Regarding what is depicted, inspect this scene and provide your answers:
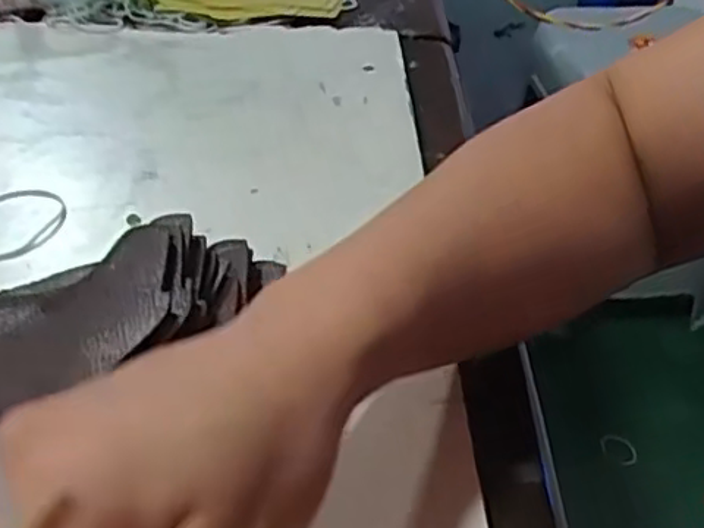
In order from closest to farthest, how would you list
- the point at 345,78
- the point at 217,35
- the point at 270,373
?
the point at 270,373 → the point at 345,78 → the point at 217,35

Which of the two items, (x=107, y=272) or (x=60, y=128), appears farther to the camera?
(x=60, y=128)

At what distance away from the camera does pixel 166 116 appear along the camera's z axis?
19.49 inches

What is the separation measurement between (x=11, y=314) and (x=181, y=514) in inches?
5.89

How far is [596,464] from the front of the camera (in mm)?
1245

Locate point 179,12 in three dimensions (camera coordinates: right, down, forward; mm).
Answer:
(-127, -185, 604)

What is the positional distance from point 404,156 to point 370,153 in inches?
0.82

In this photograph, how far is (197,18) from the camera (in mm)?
603

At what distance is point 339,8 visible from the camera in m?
0.642

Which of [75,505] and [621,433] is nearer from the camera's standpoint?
[75,505]

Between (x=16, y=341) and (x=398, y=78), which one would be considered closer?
(x=16, y=341)

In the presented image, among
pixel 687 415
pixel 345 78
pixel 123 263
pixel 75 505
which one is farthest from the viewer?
pixel 687 415

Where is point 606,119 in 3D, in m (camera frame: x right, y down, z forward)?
(0.101, -0.057, 0.324)

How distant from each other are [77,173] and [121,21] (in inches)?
8.42

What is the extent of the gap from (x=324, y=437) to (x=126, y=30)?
1.548 feet

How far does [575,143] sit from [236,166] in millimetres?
208

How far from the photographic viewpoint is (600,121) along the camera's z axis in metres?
0.325

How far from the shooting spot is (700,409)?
1.211m

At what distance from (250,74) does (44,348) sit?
0.293 metres

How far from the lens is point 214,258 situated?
355 mm

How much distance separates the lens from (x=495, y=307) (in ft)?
0.932

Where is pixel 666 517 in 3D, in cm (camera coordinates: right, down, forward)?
(47.0, 37.8, 122.0)

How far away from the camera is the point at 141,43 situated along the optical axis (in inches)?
22.68
